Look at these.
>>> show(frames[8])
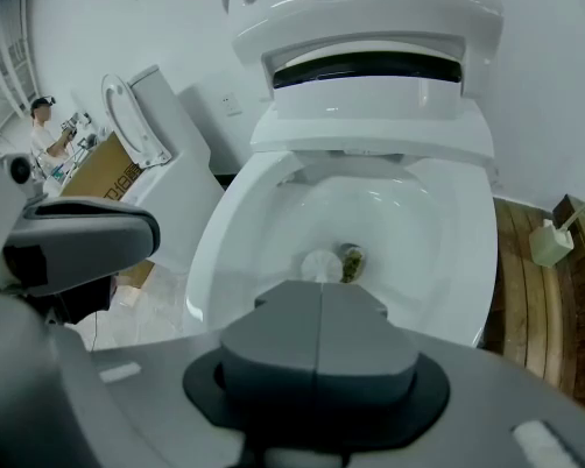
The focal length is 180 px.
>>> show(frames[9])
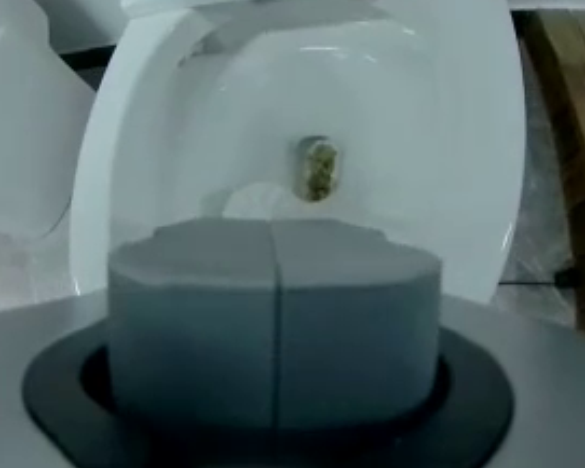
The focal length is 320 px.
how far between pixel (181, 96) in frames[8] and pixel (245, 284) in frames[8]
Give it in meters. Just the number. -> 0.843
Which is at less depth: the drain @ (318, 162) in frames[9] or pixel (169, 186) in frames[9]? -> pixel (169, 186) in frames[9]
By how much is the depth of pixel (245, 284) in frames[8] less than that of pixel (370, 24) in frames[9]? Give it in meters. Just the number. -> 0.040
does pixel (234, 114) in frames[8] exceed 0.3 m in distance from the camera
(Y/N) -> Y
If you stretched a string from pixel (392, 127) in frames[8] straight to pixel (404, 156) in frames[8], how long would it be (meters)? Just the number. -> 0.056
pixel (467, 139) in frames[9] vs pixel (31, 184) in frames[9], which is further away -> pixel (31, 184) in frames[9]
